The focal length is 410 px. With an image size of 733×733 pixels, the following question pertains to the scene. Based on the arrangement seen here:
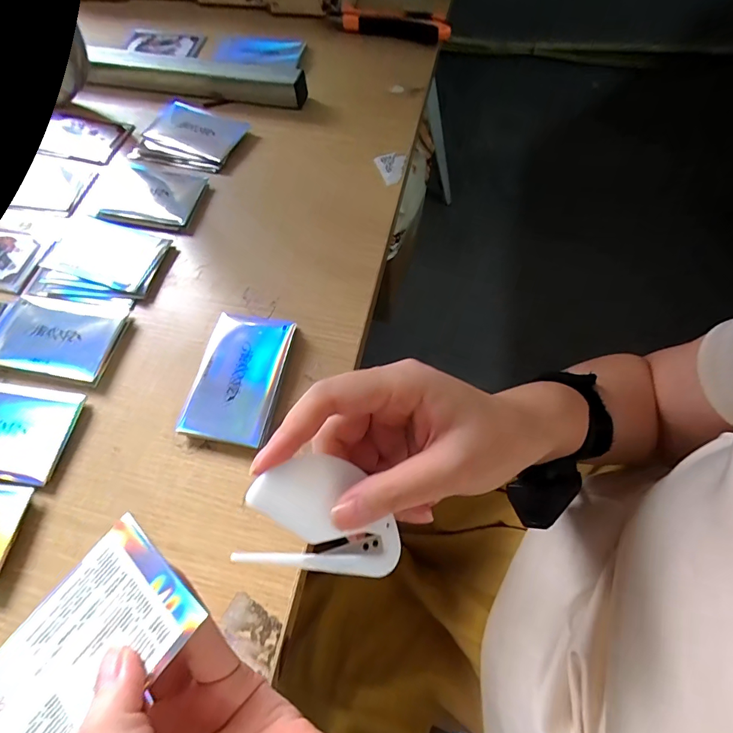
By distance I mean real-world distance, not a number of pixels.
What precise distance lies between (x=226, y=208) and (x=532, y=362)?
39.01 inches

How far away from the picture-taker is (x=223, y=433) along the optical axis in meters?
0.274

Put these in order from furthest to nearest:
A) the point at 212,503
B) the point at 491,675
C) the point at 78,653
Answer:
the point at 491,675 > the point at 212,503 > the point at 78,653

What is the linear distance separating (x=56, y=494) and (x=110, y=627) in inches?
6.06

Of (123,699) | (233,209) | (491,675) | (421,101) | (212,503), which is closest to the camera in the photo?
(123,699)

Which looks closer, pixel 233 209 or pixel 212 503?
pixel 212 503

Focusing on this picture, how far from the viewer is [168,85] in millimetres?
449

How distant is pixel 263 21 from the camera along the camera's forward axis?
1.666 ft

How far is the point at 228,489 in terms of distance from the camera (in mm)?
267

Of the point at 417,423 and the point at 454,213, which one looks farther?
the point at 454,213

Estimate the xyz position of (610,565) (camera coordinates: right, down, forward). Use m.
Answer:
(0.178, 0.145, 0.299)

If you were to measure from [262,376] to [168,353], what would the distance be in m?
0.083

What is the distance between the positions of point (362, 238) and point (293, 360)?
0.127 metres

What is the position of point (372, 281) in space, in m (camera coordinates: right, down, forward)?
(0.005, -0.069, 0.331)

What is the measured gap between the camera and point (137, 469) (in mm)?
275

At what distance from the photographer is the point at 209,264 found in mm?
348

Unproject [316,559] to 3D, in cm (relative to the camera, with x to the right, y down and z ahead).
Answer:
(-2.1, 8.0, 17.1)

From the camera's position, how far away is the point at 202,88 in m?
0.444

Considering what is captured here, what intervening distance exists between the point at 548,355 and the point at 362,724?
98.8cm

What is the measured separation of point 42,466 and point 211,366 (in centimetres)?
12.5

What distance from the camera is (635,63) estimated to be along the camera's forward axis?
1219 millimetres

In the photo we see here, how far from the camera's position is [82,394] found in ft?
0.962

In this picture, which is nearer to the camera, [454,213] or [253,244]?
[253,244]
